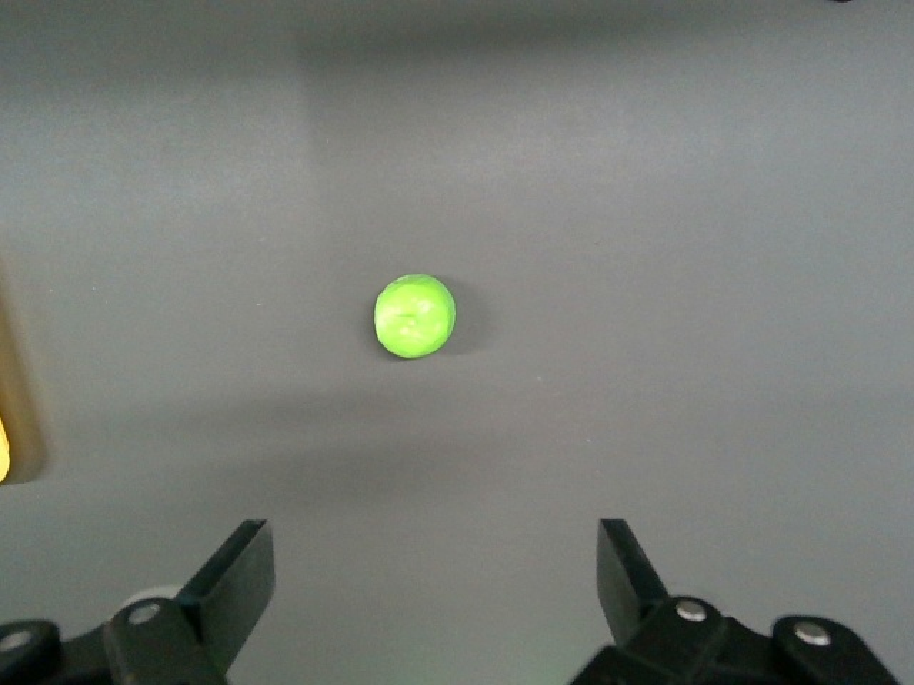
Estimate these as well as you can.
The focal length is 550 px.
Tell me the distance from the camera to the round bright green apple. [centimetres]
Looks like 48.7 centimeters.
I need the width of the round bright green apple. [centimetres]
About 7.3 centimeters, judging by the image.
